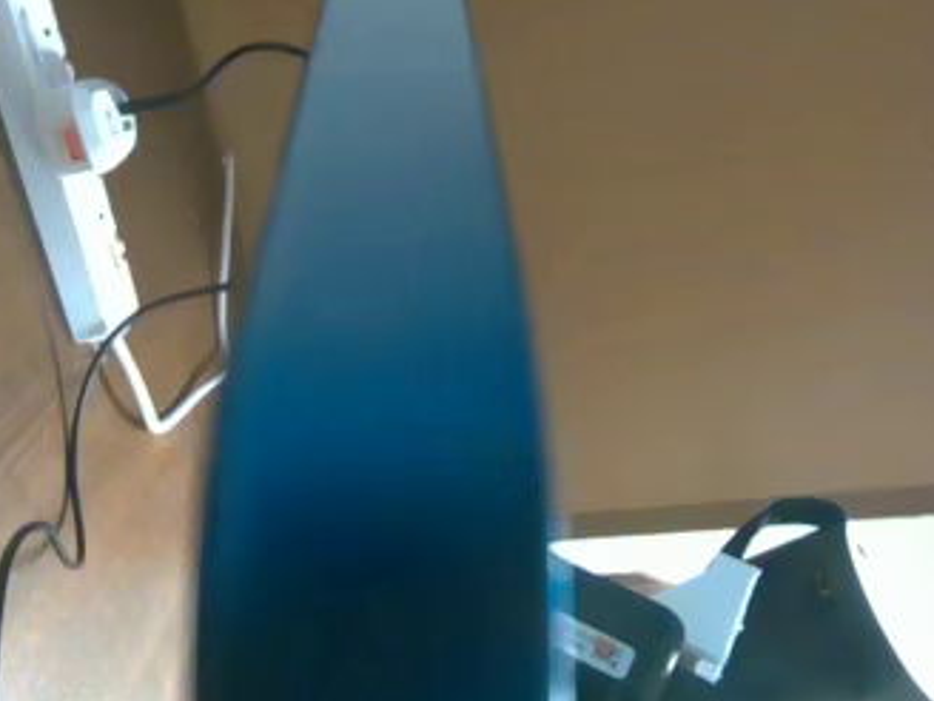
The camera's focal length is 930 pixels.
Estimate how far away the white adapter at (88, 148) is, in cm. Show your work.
Real size ≈ 6.8 cm
Opposite edges: (17, 170), (134, 134)
Size in pixels = sqrt((134 - 17)^2 + (170 - 134)^2) = 122 px
Distance from the camera = focal length * real size / size in pixels = 930 * 6.8 / 122 = 51.8 cm
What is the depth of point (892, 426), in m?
0.950
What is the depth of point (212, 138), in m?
0.880
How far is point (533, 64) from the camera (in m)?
0.834
